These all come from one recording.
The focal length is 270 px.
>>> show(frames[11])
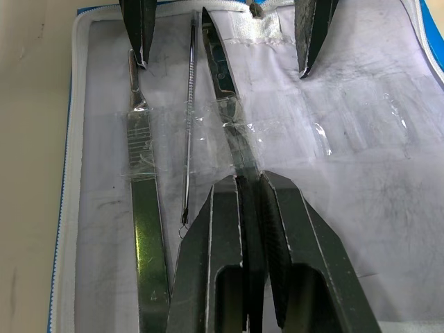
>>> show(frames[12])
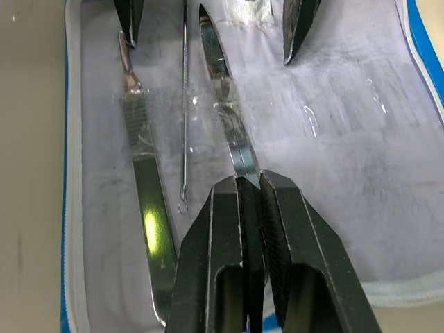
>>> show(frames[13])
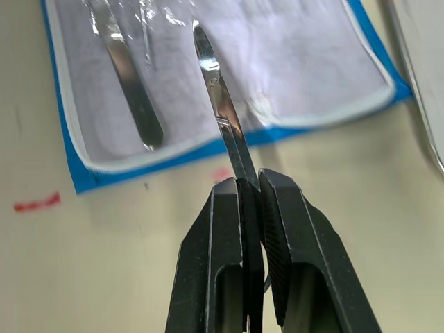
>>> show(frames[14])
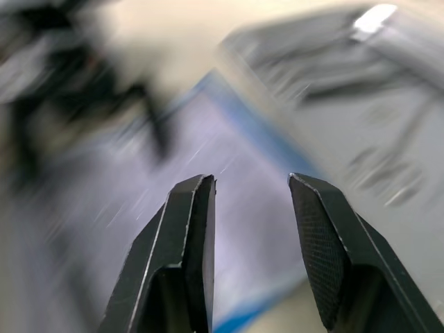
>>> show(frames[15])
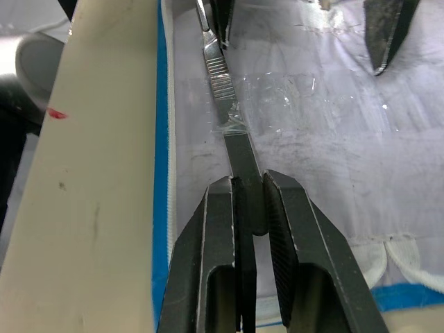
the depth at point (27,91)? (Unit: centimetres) 26.1 centimetres
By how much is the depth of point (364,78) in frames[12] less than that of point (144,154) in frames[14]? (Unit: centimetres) 8.6 centimetres
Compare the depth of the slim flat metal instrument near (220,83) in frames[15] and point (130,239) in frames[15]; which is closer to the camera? point (130,239) in frames[15]
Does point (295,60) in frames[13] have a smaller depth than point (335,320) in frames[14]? no
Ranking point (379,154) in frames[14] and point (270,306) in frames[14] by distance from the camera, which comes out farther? point (379,154) in frames[14]
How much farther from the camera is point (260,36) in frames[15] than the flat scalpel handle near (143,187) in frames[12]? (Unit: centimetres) 3.8 centimetres
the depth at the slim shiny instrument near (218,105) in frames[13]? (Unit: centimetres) 12.9 centimetres
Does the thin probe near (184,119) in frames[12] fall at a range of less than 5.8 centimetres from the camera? no
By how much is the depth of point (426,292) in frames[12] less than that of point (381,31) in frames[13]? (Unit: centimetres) 6.1 centimetres
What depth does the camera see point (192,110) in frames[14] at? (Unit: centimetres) 24.8 centimetres
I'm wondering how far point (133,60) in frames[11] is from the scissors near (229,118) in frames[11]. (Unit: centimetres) 5.4 centimetres
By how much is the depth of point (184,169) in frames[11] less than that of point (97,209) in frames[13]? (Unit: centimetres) 2.5 centimetres
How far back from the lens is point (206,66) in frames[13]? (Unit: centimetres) 14.1 centimetres
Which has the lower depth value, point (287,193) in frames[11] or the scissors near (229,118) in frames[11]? point (287,193) in frames[11]
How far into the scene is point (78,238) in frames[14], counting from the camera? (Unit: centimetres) 17.4 centimetres
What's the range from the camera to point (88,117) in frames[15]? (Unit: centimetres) 13.5 centimetres
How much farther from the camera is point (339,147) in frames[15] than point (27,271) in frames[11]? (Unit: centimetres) 2.8 centimetres
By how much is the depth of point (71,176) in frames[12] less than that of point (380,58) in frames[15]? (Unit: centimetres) 2.7 centimetres
